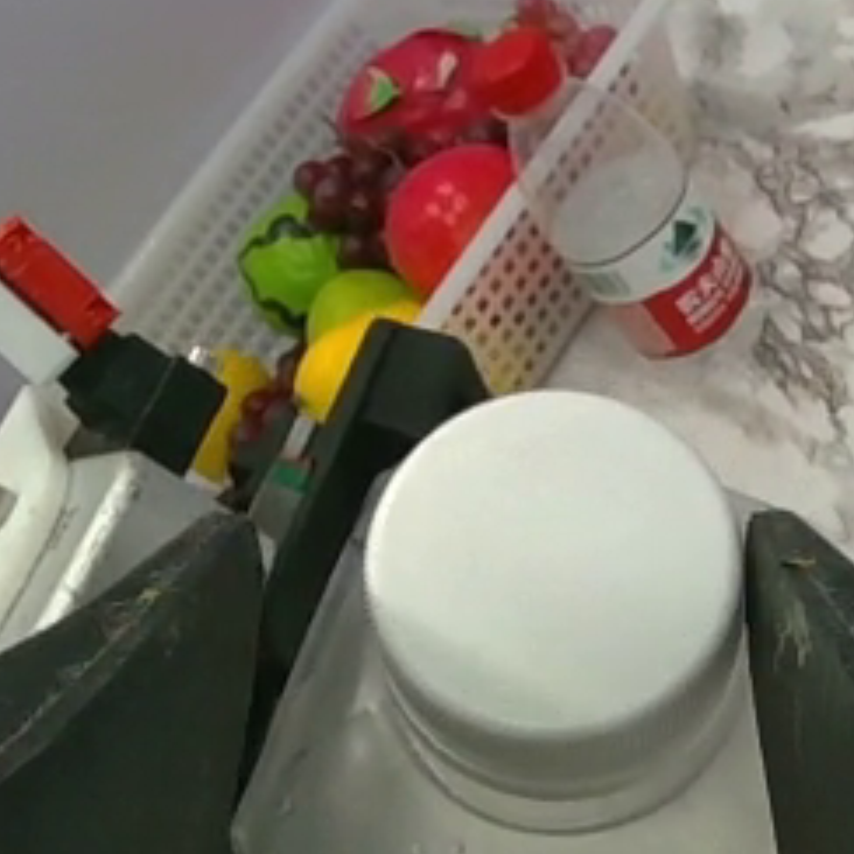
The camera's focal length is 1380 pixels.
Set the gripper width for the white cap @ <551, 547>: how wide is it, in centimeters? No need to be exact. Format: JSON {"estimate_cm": 4}
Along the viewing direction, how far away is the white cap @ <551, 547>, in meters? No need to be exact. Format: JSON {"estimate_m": 0.14}
